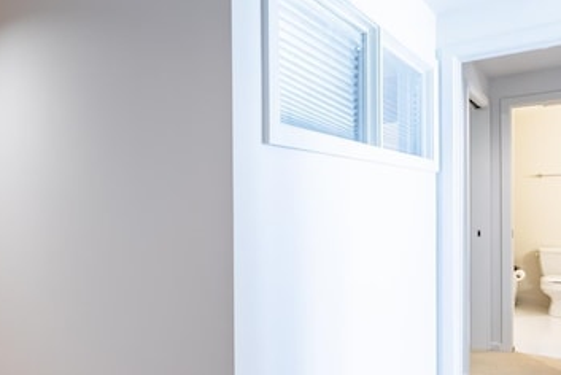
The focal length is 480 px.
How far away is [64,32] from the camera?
64.4 inches

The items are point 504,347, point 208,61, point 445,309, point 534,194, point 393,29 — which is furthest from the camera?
point 534,194

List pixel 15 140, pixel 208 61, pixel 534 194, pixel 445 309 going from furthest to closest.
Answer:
1. pixel 534 194
2. pixel 445 309
3. pixel 15 140
4. pixel 208 61

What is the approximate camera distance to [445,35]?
2.81m

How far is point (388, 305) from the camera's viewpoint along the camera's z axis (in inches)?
83.1

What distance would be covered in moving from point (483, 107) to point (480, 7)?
1806 millimetres

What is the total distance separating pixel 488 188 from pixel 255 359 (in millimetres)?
3661

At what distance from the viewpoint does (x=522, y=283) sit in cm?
619

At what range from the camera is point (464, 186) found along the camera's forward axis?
3.19m

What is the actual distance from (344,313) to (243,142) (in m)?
0.83

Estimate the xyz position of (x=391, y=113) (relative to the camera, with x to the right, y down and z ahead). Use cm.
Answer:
(50, -34, 233)

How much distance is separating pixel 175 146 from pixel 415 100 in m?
1.72

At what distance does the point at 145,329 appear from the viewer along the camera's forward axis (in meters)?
1.36

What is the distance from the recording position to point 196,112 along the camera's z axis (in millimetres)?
1256

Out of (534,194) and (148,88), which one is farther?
(534,194)

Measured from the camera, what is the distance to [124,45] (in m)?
1.44

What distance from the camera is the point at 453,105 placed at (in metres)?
2.78

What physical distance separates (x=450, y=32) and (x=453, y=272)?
131 centimetres

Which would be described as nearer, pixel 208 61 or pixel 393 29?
pixel 208 61

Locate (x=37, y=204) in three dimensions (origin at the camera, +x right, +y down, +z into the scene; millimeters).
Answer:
(-932, 63, 1719)

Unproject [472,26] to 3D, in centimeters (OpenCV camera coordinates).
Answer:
(100, -85, 274)

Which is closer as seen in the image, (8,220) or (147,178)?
(147,178)

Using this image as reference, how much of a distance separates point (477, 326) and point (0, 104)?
4094 mm
